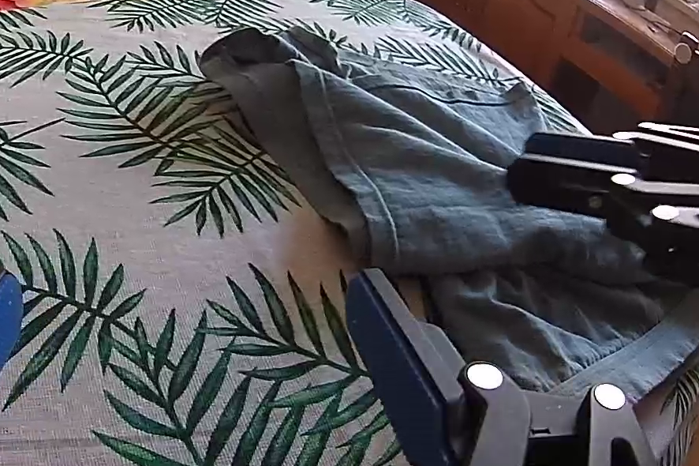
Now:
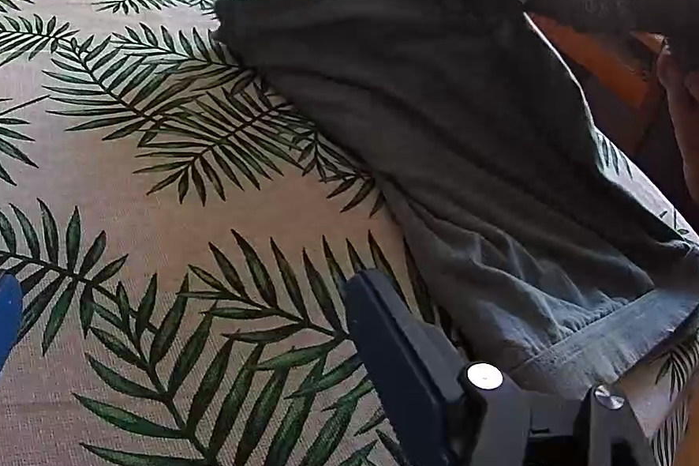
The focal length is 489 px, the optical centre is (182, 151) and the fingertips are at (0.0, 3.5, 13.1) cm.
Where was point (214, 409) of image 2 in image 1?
[232, 446]
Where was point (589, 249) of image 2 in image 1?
[604, 285]
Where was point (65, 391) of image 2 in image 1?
[83, 428]
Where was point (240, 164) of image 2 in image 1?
[257, 195]
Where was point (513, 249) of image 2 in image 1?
[527, 285]
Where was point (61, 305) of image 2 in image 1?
[79, 340]
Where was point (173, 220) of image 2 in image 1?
[190, 253]
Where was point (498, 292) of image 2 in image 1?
[512, 329]
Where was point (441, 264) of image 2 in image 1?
[458, 302]
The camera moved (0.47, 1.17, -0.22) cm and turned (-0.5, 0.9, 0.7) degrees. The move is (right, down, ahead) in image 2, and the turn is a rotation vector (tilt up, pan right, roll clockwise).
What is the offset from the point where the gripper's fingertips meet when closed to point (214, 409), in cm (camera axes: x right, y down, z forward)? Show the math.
Match in image 1: (232, 446)
Lens distortion: too large to triangulate
Estimated depth ≈ 14.0 cm
Right of the camera ≈ 1.0 cm
Down from the camera ≈ 8.2 cm
Offset = (right, down, depth) - fingertips = (1.0, 8.2, 14.0) - (0.0, 3.5, 13.1) = (1.0, 4.7, 0.9) cm
Between the fingers? no
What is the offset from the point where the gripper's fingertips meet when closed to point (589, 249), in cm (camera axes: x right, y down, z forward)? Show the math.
Match in image 1: (604, 285)
Lens distortion: too large to triangulate
Estimated depth ≈ 17.2 cm
Right of the camera ≈ 19.8 cm
Down from the camera ≈ 4.8 cm
Offset = (right, down, depth) - fingertips = (19.8, 4.8, 17.2) - (0.0, 3.5, 13.1) = (19.8, 1.3, 4.1) cm
Between the fingers? no
